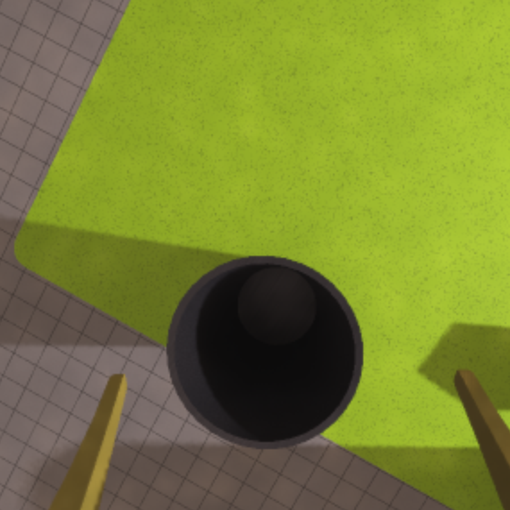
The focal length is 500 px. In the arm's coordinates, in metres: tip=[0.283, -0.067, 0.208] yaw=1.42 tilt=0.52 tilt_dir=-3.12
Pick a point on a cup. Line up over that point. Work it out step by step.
Cup: at (265, 351)
Going straight down, the gripper lands at: (296, 292)
Gap right in the image: about -0.016 m
Gap up in the image: about -0.033 m
Image right, in the arm's axes = (cos(yaw), sin(yaw)) = (cos(1.42), sin(1.42)) = (0.150, 0.989)
Image up, in the arm's axes = (-sin(yaw), cos(yaw)) = (-0.989, 0.150)
Move = gap right * image right + gap up * image up = -0.016 * (0.150, 0.989) + (-0.033) * (-0.989, 0.150) = (0.030, -0.021) m
Target = tip + move = (0.283, -0.067) + (0.030, -0.021) = (0.313, -0.088) m
Distance to move = sqrt(0.030^2 + (-0.021)^2) = 0.037 m
Already lined up (within 0.02 m)? 0.037 >= 0.02, so no
